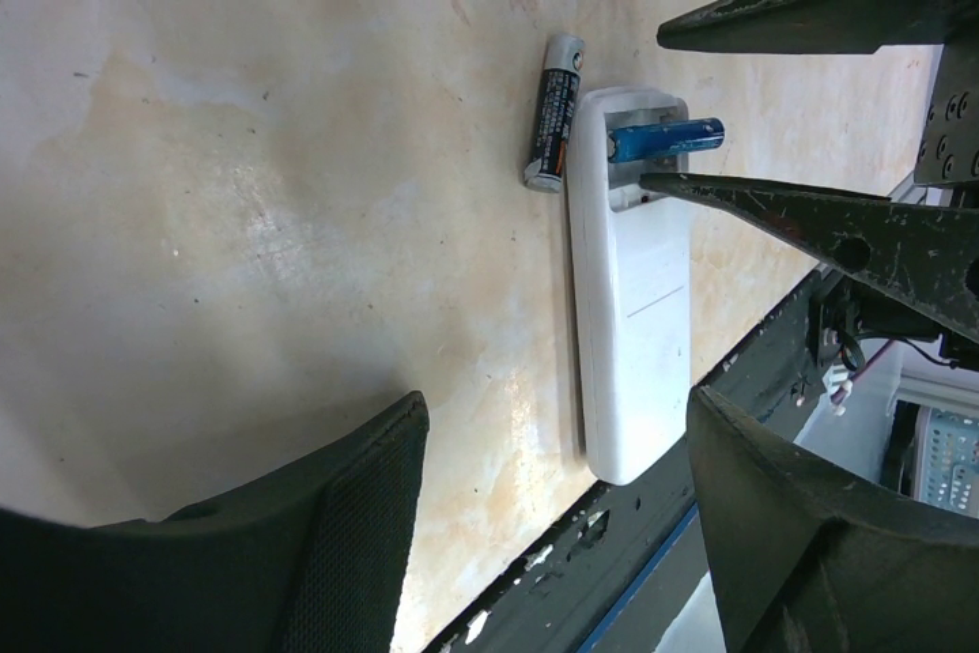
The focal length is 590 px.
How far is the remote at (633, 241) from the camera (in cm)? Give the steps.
True size ≈ 13.4 cm
Opposite edges: (624, 87), (648, 466)
Size in pixels = sqrt((648 - 624)^2 + (466 - 87)^2) = 380 px
Distance from the camera = focal length * true size / size in pixels = 590 * 13.4 / 380 = 20.8 cm
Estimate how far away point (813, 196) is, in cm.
13.7
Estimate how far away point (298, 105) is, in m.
0.114
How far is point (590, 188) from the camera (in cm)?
17.1
